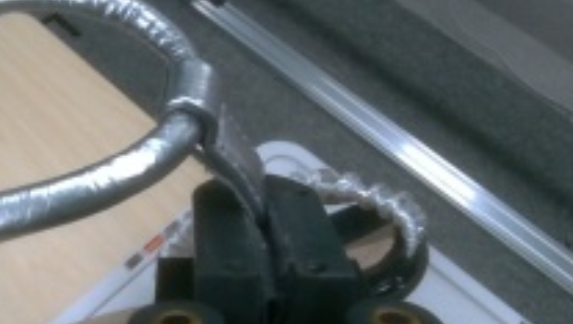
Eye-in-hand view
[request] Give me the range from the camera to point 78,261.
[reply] 17.4 inches.
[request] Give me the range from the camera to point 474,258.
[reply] 50.0 inches.
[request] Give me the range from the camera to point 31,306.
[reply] 16.3 inches.
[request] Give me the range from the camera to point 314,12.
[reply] 61.5 inches.
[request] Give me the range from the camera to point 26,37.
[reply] 21.7 inches.
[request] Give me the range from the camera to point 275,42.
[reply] 57.7 inches.
